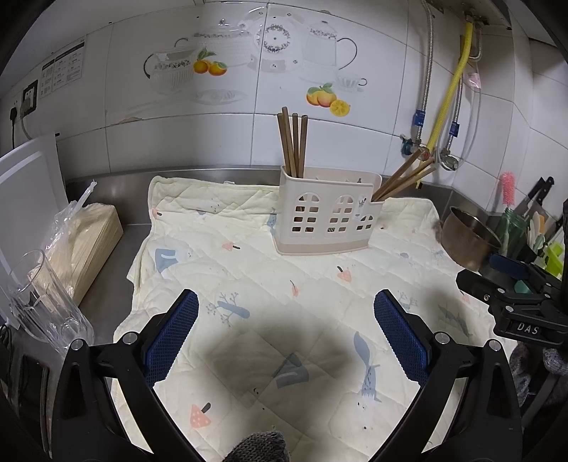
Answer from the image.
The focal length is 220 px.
What is the depth value of pixel x=381, y=373? Reply in plain English.

Pixel x=381, y=373 appears at a camera distance of 206 mm.

Camera-wise, pixel x=329, y=164 or pixel x=257, y=247, which is closer? Reply in plain English.

In the depth comparison of pixel x=329, y=164 and pixel x=257, y=247, the closer one is pixel x=257, y=247.

Given pixel x=206, y=207 and pixel x=302, y=355, return the one closer to the camera. Reply in plain English.

Comparing pixel x=206, y=207 with pixel x=302, y=355, the nearer to the camera is pixel x=302, y=355.

Determine whether pixel x=376, y=71 or pixel x=454, y=318 is closer to the camera. Reply in plain English.

Checking pixel x=376, y=71 against pixel x=454, y=318, the one with less depth is pixel x=454, y=318.

How far is pixel x=302, y=355 to pixel x=381, y=373? Reply in plain English.

The Euclidean distance from pixel x=302, y=355 to pixel x=381, y=373 measures 103 mm.

Give me the direct distance from pixel x=454, y=318 to pixel x=329, y=164. Reply in plain English.

The real-world distance between pixel x=454, y=318 and pixel x=329, y=164 is approximately 408 mm.

